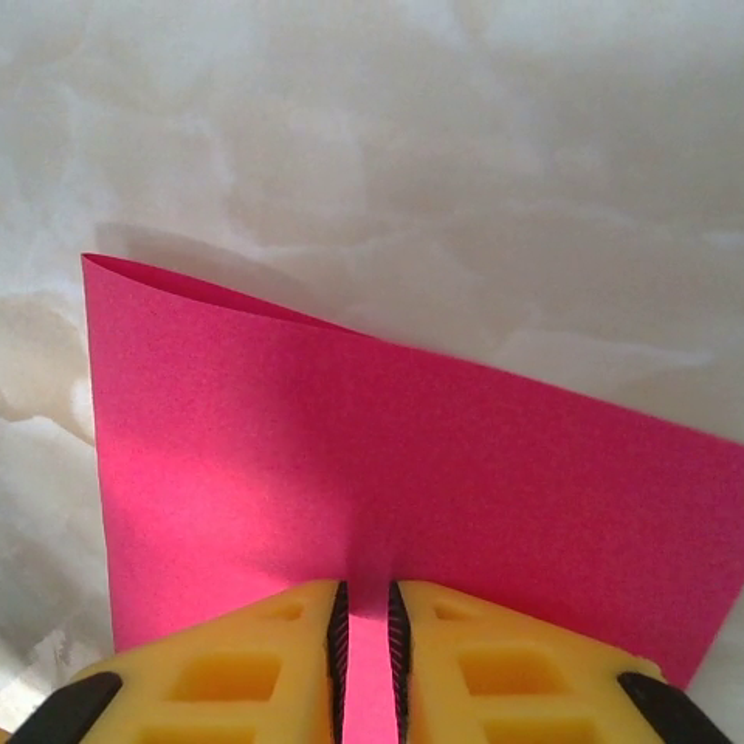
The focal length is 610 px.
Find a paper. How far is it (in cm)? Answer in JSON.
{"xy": [282, 448], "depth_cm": 8.7}
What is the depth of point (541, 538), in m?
0.077
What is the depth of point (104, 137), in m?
0.085
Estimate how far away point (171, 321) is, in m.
0.087
